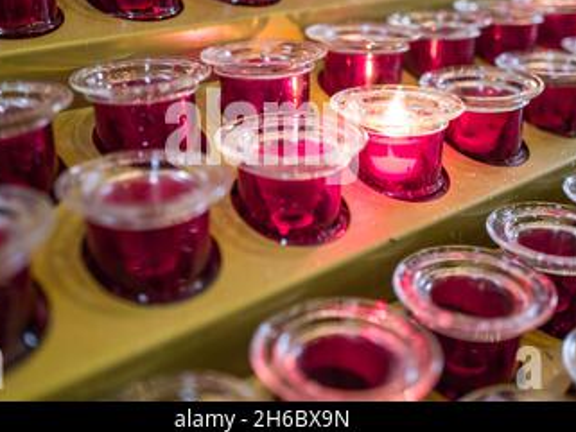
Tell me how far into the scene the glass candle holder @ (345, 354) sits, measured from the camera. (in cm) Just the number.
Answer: 42.5
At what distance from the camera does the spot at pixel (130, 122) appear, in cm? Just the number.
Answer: 48.8
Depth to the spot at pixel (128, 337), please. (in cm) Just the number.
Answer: 41.2
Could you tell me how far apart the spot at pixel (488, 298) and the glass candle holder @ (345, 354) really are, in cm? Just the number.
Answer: 7.7
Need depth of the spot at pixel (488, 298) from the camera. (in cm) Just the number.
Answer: 46.2
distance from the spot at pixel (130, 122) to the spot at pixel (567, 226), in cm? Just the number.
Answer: 21.8
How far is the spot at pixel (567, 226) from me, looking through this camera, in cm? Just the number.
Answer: 52.2
